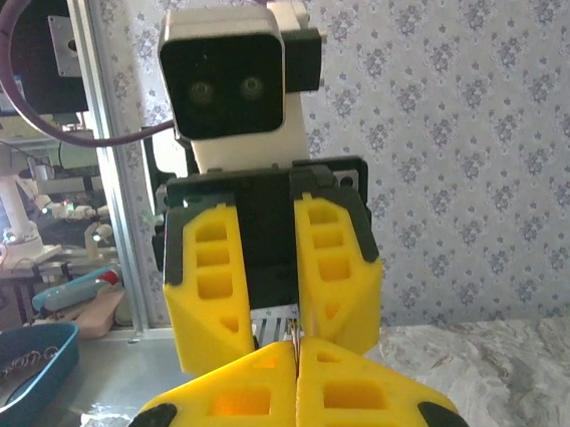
From the lens, the spot at pixel <157, 306> is about 0.820 meters away.
The camera's distance to the spot at pixel <423, 169> comes out to 0.721 meters.
The spot at pixel <452, 395> is at a depth of 0.554 meters.
Measured in 3D, the distance from the spot at pixel <157, 306> to the spot at pixel <263, 240> is 0.717 meters.
